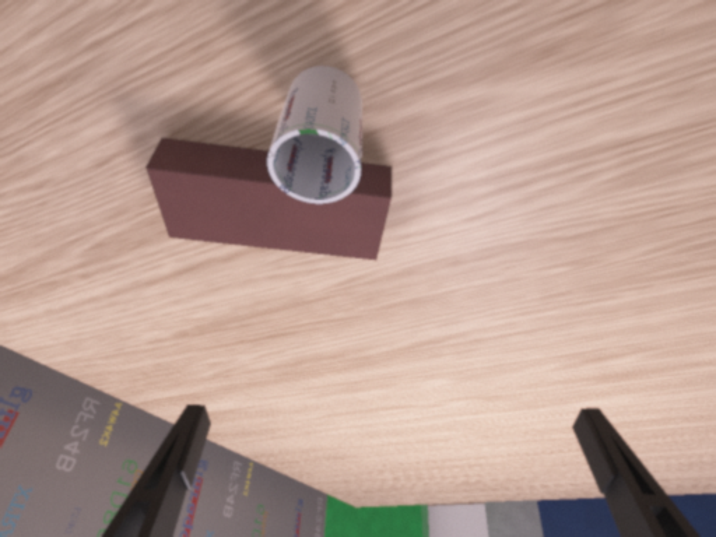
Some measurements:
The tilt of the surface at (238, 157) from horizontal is 90°.
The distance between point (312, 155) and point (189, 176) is 7 cm.
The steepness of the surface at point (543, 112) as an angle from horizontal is 0°.
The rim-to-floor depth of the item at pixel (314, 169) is 5 cm.
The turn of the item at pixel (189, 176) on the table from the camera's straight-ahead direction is 85°.
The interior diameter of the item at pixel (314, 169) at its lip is 4 cm.
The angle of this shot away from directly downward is 52°.
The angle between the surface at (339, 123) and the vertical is 1°.
